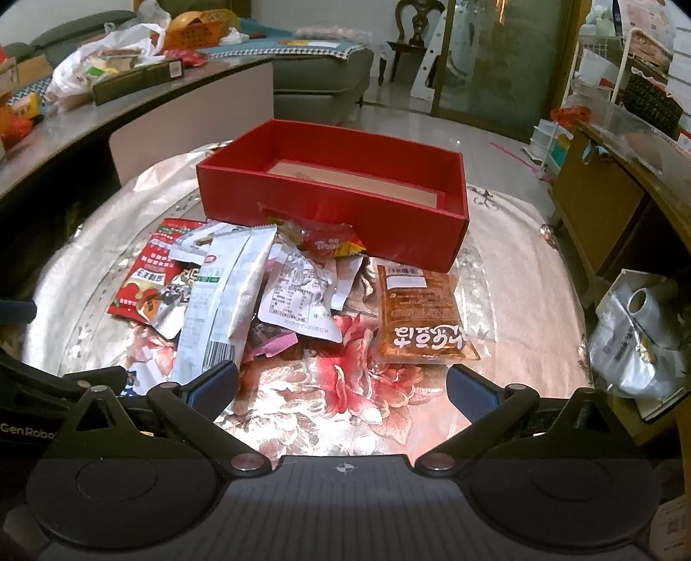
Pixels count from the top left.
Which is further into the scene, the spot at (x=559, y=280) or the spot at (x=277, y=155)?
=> the spot at (x=277, y=155)
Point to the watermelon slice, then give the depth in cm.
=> no watermelon slice in this image
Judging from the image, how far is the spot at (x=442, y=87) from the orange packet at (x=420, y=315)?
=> about 190.8cm
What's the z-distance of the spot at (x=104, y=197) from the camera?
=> about 37.6cm
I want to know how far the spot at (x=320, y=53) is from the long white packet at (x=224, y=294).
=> about 87.6cm
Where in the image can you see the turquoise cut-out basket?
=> not found
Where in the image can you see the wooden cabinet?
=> (x=604, y=207)
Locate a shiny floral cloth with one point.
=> (x=358, y=397)
